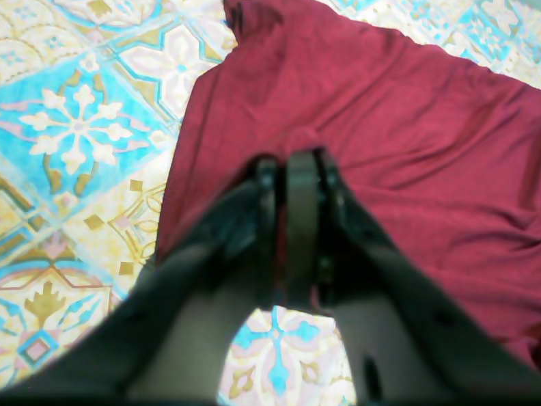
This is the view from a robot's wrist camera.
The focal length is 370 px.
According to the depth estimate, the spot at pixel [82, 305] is 20.3 centimetres from the camera.
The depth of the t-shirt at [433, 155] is 35.6 centimetres.
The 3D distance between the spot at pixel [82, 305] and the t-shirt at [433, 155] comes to 31.8 centimetres.
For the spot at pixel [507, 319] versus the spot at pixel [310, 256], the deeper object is the spot at pixel [507, 319].
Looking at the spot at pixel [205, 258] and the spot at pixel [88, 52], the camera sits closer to the spot at pixel [205, 258].
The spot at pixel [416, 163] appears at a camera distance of 34.3 centimetres.
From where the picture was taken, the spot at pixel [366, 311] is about 7.9 centimetres away.
